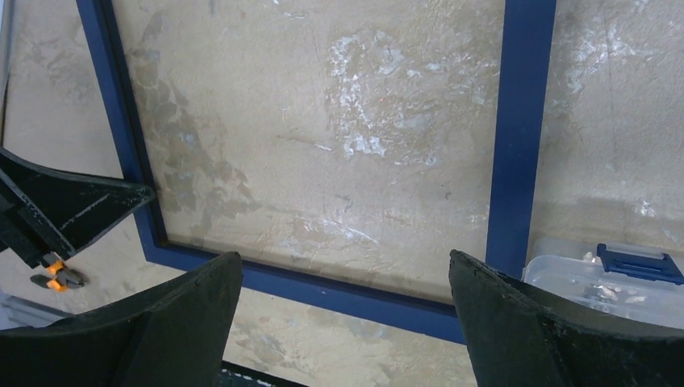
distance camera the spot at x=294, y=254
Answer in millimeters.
286
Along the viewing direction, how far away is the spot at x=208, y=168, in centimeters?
29.8
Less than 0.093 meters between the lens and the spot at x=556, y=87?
no
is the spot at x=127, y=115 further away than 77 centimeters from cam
no
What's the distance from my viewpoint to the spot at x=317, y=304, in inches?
11.3
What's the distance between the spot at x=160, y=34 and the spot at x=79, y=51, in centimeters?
11.2
